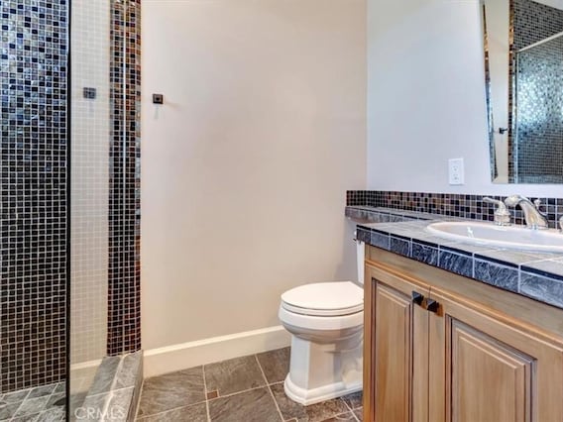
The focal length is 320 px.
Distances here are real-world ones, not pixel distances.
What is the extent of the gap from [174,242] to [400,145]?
1402 millimetres

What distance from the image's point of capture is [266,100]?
1883mm

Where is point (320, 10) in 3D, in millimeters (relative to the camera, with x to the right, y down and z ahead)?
(247, -1252, 1999)

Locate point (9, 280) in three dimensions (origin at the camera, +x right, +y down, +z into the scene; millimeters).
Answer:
(-1251, 323, 1525)

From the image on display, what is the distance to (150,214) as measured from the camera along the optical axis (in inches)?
66.0

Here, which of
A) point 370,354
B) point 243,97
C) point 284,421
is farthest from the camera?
point 243,97

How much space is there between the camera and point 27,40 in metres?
1.52

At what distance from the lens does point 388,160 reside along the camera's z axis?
199cm

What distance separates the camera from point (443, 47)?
1.60m

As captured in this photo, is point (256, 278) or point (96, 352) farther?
point (256, 278)

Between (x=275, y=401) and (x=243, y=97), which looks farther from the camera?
(x=243, y=97)

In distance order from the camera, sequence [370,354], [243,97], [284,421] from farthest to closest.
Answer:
[243,97], [284,421], [370,354]

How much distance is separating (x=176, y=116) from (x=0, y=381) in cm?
150

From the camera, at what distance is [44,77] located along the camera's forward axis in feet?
5.06

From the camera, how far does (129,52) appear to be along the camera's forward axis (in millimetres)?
1613

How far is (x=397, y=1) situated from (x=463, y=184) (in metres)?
1.21

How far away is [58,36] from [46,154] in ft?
1.87

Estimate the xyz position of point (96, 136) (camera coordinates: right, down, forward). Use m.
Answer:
(-0.88, -0.36, 1.57)

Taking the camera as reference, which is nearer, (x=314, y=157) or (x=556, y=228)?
(x=556, y=228)

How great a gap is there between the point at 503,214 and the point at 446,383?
0.72 m

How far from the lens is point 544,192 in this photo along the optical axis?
1.17 metres

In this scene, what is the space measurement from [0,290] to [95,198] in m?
0.58

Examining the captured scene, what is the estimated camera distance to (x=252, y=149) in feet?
6.10
